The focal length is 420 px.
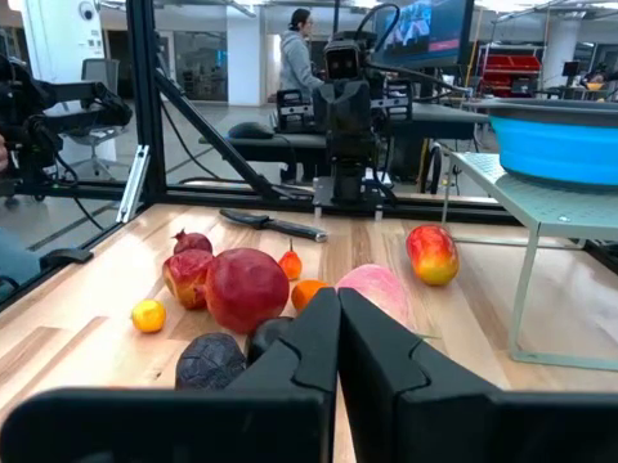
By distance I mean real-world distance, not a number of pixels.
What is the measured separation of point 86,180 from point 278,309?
605 millimetres

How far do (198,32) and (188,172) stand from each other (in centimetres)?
388.4

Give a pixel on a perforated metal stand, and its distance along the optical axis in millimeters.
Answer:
[607, 211], 371 millimeters

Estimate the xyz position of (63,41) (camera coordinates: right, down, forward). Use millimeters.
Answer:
(-2147, -1660, 3595)

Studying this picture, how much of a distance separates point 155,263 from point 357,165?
1.244ft

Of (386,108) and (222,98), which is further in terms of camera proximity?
(222,98)

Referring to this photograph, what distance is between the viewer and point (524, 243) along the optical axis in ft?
2.17

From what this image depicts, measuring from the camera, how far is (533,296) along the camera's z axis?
0.50 meters

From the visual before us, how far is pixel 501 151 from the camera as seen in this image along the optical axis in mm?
478

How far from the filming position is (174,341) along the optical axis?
389 millimetres

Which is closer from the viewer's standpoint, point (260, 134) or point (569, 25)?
point (260, 134)

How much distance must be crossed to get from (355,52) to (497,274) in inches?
13.71

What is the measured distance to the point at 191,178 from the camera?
88.4cm

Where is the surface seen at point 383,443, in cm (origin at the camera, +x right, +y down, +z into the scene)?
(1.2, 3.4, 6.7)

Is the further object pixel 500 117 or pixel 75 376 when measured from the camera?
pixel 500 117

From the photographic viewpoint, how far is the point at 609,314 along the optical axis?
473mm

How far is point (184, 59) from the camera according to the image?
4247 mm

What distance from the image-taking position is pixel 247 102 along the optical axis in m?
4.46

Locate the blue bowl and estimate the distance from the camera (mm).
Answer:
(589, 139), 383 mm
